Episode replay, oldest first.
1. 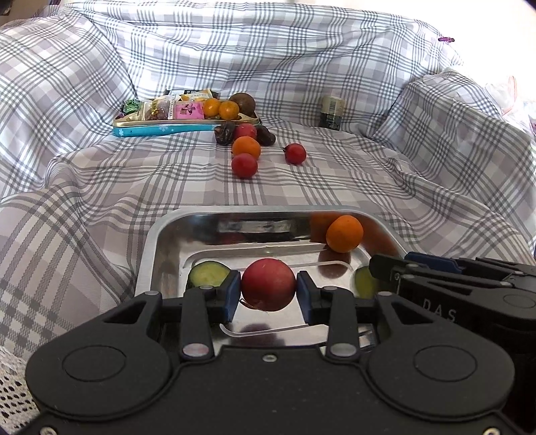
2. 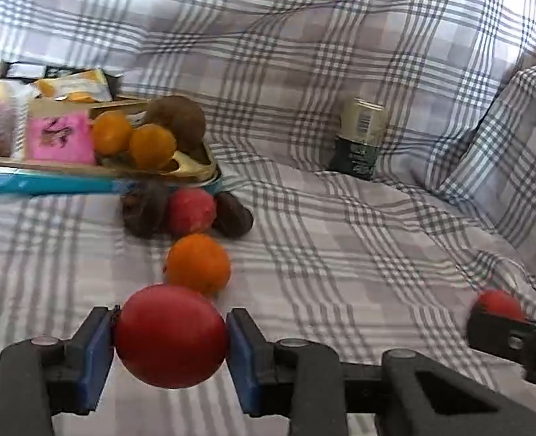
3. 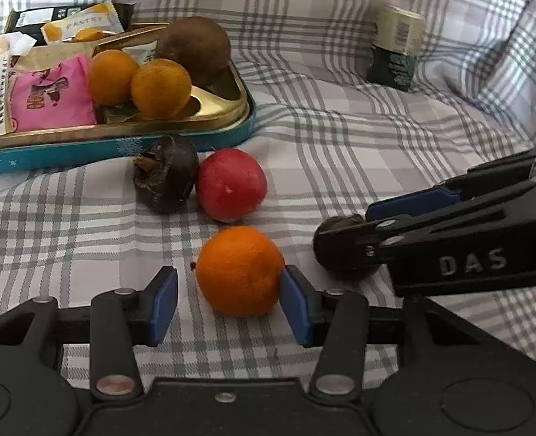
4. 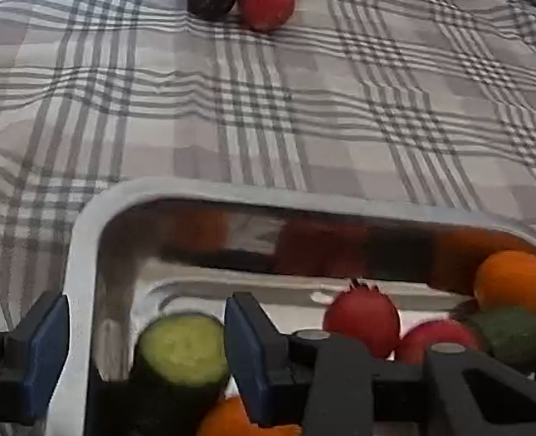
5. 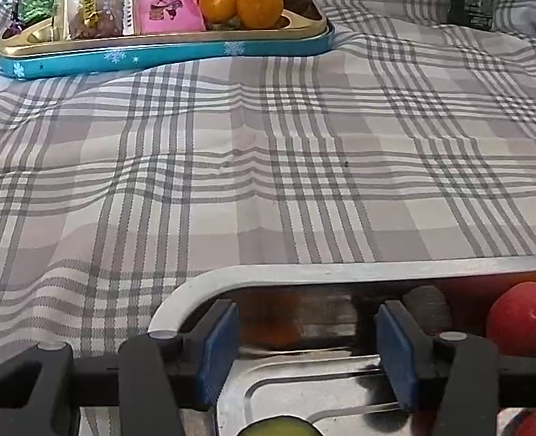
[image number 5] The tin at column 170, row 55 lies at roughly 40.1 centimetres from the camera.
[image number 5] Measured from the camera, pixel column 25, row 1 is 43.6 centimetres away.
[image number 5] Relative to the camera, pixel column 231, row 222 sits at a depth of 27.3 centimetres.
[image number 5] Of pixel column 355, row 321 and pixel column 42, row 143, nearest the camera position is pixel column 355, row 321.
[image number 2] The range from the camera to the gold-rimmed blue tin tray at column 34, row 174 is 36.2 centimetres.
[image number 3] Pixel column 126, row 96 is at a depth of 21.9 centimetres.
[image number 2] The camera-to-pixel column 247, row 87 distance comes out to 59.3 centimetres.
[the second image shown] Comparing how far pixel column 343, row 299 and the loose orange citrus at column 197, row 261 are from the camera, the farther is pixel column 343, row 299.
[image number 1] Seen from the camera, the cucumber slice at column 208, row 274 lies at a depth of 16.7 centimetres.
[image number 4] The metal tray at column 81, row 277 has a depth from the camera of 22.6 centimetres.
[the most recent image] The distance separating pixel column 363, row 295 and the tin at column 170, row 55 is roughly 27.3 centimetres.
